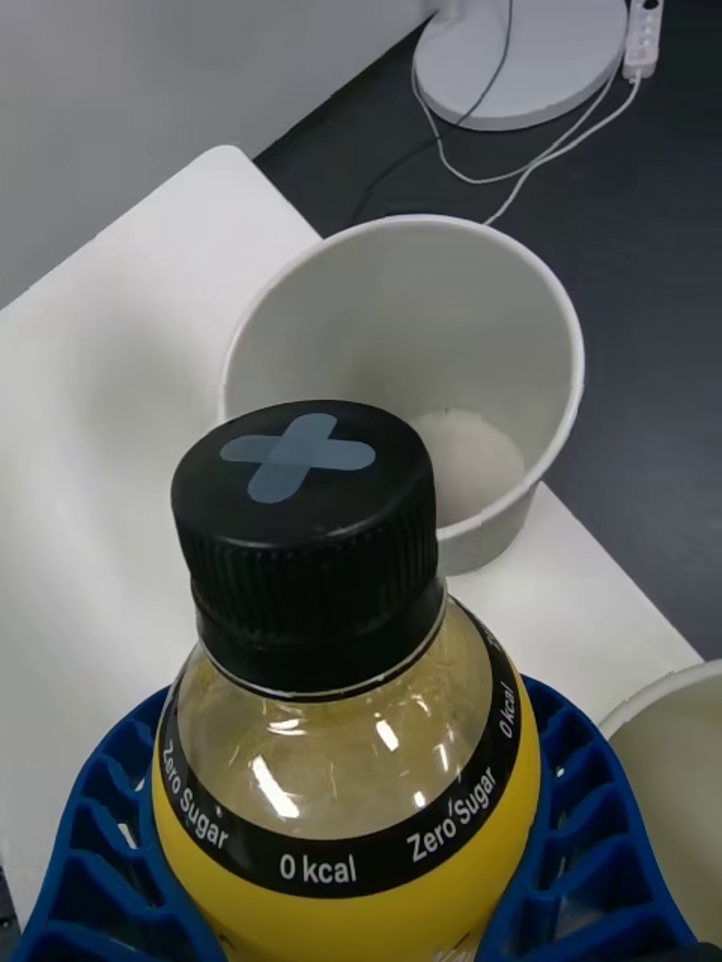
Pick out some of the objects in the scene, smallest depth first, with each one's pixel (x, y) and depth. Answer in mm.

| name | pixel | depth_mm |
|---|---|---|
| white paper cup | [456, 329] | 438 |
| white power strip | [644, 29] | 1539 |
| white round base | [561, 53] | 1591 |

